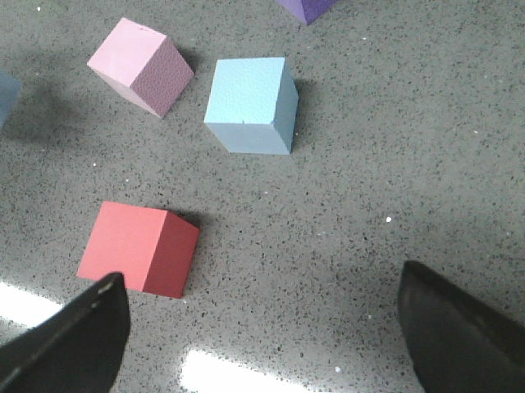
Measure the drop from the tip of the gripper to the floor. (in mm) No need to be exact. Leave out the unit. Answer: 206
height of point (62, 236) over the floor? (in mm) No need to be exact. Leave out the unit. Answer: 0
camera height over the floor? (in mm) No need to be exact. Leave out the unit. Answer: 323
